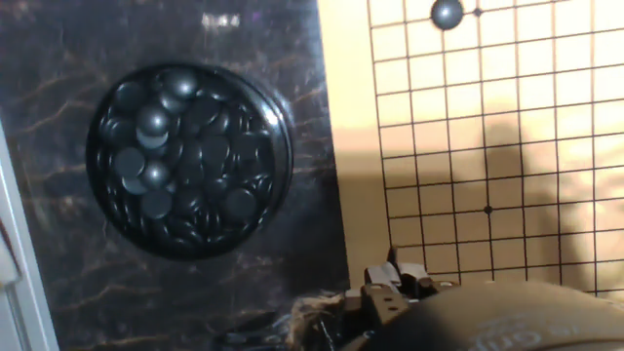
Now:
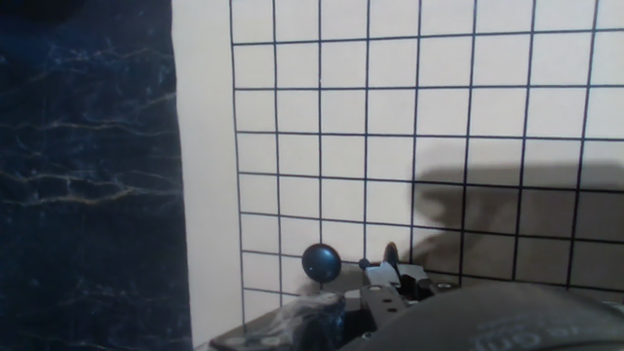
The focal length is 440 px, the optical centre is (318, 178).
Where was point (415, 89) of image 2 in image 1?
[524, 267]
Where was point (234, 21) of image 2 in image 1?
[391, 232]
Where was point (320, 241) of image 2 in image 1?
out of view
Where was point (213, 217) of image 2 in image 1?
out of view
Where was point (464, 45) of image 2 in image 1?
[554, 240]
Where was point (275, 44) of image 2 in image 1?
[423, 245]
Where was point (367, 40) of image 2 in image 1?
[489, 240]
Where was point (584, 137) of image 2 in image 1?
out of view
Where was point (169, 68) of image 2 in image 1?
[341, 265]
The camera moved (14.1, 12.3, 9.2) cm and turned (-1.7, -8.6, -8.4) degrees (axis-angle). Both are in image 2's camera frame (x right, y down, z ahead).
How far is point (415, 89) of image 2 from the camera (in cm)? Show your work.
Same point in image 1: (524, 267)
Lens distortion: small
Corrected for the turn = (524, 267) rotated by (1.7, 8.6, 8.4) degrees = (593, 297)
Shift in y = 297 - 89 = 208 px
Pixels from centre = 297 - 178 = 119 px
Depth = (focal length * move down - pixels from centre * move ahead) / shift = (440 * 12.3 - 119 * 9.2) / 208 = (5412 - 1094.8) / 208 = 4317.2 / 208 = 20.8 cm
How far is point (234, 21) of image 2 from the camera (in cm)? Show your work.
Same point in image 1: (391, 232)
Lens distortion: small
Corrected for the turn = (391, 232) rotated by (1.7, 8.6, 8.4) degrees = (452, 236)
Shift in x = 452 - 234 = 218 px
Pixels from centre = 452 - 318 = 134 px
Depth = (focal length * move right - pixels from centre * move ahead) / shift = (440 * 14.1 - 134 * 9.2) / 218 = (6204 - 1232.8) / 218 = 4971.2 / 218 = 22.8 cm
